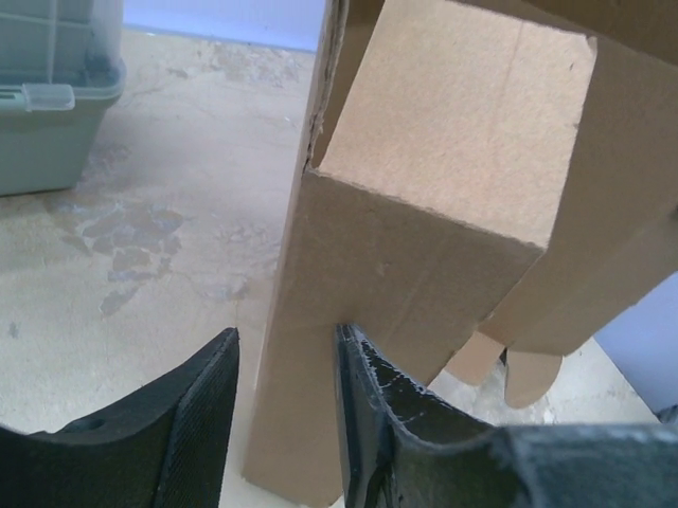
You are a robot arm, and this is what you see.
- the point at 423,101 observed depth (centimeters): 12
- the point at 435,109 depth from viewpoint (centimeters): 12
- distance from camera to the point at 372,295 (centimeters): 13
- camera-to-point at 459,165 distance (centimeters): 11
